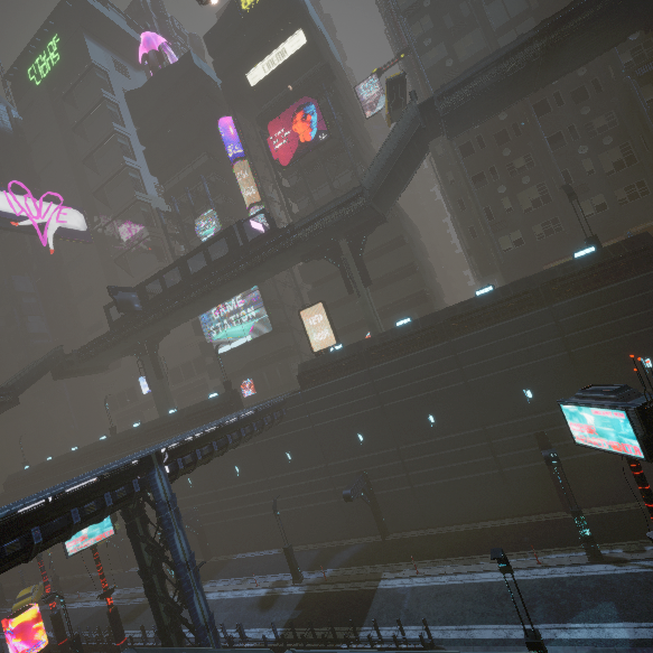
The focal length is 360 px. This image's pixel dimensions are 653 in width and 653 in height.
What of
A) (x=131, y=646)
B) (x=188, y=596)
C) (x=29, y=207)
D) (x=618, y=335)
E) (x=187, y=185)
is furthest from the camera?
(x=29, y=207)

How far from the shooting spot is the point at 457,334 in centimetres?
2465

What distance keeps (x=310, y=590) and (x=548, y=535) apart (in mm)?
14593

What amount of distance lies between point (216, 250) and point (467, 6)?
3505cm

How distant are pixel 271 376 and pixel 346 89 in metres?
38.4

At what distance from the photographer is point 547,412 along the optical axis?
71.1 ft

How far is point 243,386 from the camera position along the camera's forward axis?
43671 mm

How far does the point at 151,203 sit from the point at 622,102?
5904 cm

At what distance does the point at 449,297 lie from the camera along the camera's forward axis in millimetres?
77888

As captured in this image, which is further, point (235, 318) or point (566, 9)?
point (235, 318)

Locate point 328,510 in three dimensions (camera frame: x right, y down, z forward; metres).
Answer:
(0.19, 14.51, 27.69)

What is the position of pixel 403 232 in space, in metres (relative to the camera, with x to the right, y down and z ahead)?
(7.78, -9.37, 36.50)

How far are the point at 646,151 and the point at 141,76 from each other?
79196 mm

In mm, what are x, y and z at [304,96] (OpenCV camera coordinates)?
(-2261, -23147, 37168)

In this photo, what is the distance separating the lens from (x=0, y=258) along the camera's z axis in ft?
236

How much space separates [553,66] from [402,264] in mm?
17830

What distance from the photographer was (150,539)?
17.1m

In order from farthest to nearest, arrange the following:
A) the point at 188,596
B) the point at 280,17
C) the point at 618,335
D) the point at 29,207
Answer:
the point at 29,207 > the point at 280,17 > the point at 618,335 > the point at 188,596

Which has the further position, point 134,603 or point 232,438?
point 134,603

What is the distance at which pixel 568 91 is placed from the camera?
28985 millimetres

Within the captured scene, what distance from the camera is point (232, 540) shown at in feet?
105

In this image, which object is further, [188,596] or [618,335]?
[618,335]

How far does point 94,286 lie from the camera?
60823 millimetres
